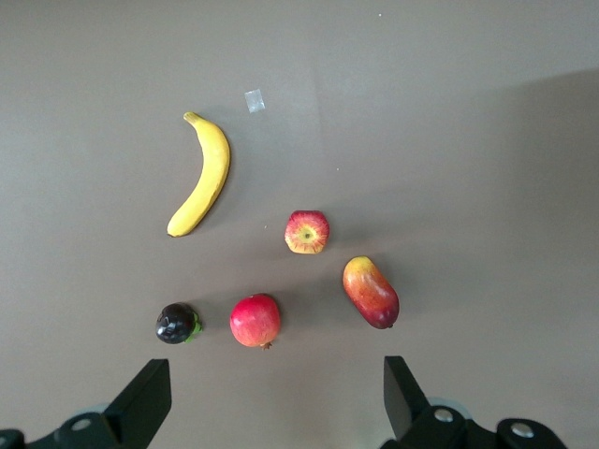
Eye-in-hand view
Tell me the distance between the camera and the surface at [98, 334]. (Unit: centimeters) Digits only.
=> 62.3
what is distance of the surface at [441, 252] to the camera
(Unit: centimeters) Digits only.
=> 57.5
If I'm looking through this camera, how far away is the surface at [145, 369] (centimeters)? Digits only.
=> 17.1
